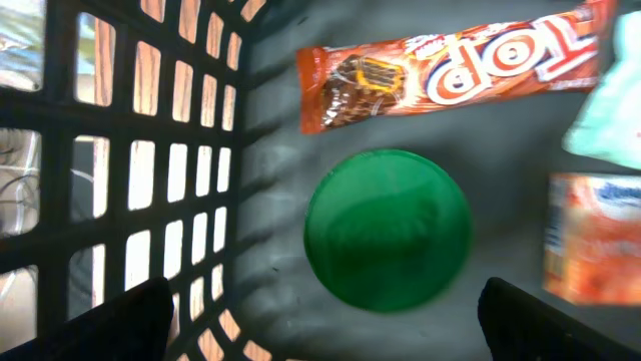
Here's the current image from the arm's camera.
Input: With the small red packet near column 422, row 74 as the goal, is the required motion of the pale green packet near column 604, row 134 to the left or to the right in the image?
Output: left
Input: In the image, is the small red packet near column 422, row 74 up or down from the pale green packet near column 604, row 134?
Output: up
Input: In the direction the gripper is pointing, would moving 0.066 m leave the fingertips short of the small red packet near column 422, row 74? Answer yes or no.
Output: yes
